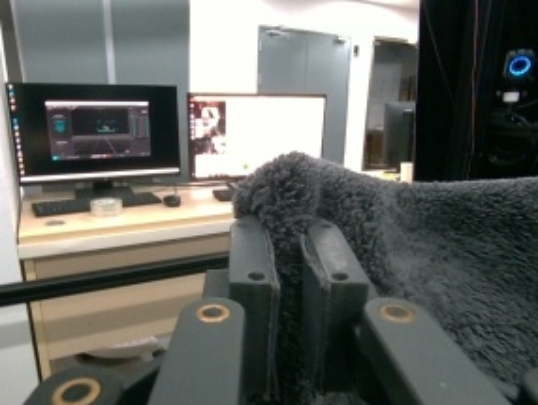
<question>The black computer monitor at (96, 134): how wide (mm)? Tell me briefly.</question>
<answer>Just about 364mm.</answer>
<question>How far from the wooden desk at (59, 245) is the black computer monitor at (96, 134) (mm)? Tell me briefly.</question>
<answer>It's about 535mm.</answer>
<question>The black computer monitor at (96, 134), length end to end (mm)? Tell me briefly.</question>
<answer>About 584mm.</answer>
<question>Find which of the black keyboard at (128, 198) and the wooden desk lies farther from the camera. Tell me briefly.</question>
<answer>The black keyboard, by depth.</answer>
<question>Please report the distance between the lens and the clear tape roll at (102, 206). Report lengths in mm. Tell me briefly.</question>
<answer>About 1300mm.</answer>
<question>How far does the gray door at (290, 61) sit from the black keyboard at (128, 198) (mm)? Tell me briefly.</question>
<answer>Best guess: 3742mm.</answer>
